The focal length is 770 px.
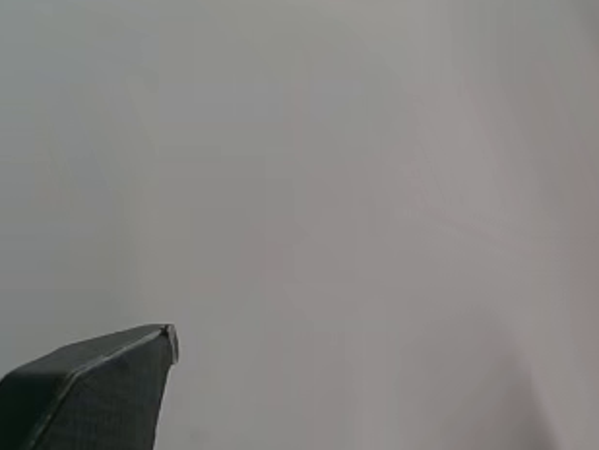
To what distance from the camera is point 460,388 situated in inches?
5.05

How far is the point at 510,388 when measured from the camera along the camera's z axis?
0.130 meters

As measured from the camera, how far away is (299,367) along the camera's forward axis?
0.124 meters

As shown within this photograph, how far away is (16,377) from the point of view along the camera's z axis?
74 millimetres

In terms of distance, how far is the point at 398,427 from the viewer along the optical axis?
0.121 meters

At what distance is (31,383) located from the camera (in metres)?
0.073

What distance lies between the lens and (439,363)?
13.0 cm

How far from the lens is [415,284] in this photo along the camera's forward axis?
0.141 meters
